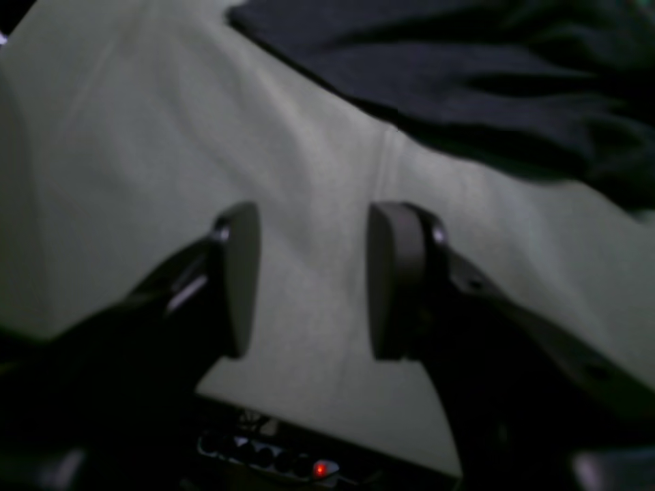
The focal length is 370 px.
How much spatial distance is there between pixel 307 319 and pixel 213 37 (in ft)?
0.861

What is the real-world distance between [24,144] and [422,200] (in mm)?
311

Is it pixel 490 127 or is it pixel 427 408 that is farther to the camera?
pixel 490 127

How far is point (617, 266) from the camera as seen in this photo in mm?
251

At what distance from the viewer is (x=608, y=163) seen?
274 mm

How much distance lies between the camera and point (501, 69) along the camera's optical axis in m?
0.310

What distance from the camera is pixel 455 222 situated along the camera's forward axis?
10.33 inches

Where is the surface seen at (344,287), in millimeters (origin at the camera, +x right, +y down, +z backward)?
(11, 28, -245)

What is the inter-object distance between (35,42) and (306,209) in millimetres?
296

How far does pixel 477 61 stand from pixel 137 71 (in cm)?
28.8

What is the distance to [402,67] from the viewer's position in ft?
1.029

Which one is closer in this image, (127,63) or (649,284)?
(649,284)

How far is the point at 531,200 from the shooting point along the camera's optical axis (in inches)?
10.57

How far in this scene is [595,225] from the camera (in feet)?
0.858

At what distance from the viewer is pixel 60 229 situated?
259 millimetres

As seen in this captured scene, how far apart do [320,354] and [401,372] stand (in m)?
0.050

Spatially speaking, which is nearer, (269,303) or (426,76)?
(269,303)

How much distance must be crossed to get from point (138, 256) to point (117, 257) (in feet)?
0.048

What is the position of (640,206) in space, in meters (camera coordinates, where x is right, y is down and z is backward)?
(0.222, -0.027, -0.267)

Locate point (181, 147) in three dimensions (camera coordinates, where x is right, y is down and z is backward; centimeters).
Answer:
(-11.3, -7.6, -28.5)

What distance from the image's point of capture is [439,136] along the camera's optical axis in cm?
28.9
